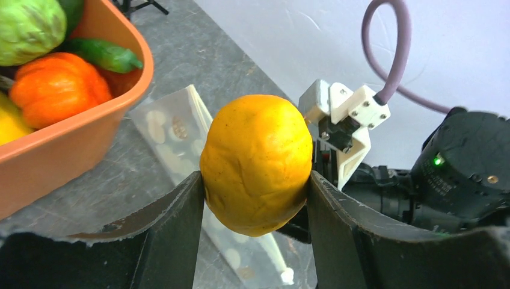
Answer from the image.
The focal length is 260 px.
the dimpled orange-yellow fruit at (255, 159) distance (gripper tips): 41 mm
